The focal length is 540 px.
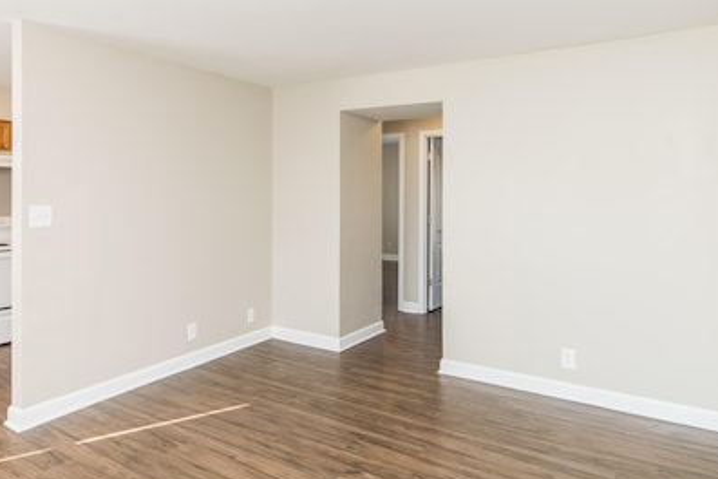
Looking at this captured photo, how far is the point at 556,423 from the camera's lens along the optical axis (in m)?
3.52

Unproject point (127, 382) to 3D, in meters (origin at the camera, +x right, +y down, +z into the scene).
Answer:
(-1.65, 1.00, 3.76)

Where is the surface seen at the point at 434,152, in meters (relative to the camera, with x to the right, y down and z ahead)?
(0.86, -1.03, 6.29)

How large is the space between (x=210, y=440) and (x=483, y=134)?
9.23 feet

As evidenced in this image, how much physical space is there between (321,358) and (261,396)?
96 cm

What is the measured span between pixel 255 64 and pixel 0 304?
3.20 metres

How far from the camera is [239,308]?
15.8 feet

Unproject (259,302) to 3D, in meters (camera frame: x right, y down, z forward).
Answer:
(-0.96, 0.59, 5.06)

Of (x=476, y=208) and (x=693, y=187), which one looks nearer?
(x=693, y=187)

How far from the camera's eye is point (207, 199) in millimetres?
4410

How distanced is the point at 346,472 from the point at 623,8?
2.86 metres

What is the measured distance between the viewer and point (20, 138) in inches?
116

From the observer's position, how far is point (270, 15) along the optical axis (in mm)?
2908

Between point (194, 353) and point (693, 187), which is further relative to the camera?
point (194, 353)

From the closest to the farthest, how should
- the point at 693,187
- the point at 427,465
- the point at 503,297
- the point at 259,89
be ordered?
the point at 427,465
the point at 693,187
the point at 503,297
the point at 259,89

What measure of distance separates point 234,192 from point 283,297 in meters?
1.15

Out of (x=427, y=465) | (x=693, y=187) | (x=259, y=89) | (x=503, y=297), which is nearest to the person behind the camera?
(x=427, y=465)

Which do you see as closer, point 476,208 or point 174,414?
point 174,414

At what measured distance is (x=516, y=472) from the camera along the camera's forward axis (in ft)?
9.51

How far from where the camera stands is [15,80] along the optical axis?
2.94 meters

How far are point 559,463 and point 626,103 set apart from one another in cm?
225

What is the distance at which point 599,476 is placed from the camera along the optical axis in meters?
2.91

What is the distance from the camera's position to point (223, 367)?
170 inches
